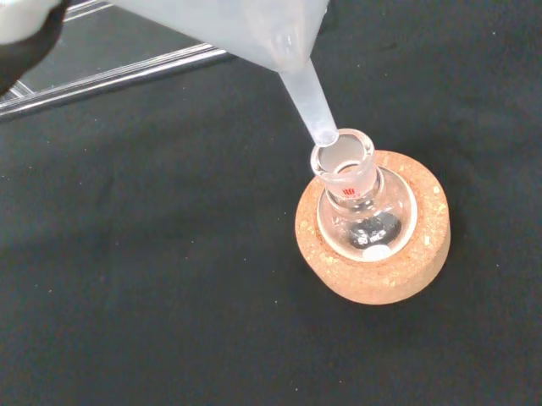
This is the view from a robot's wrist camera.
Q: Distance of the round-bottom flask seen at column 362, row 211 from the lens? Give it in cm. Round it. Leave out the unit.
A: 24
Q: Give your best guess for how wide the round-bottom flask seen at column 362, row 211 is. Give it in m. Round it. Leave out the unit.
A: 0.05
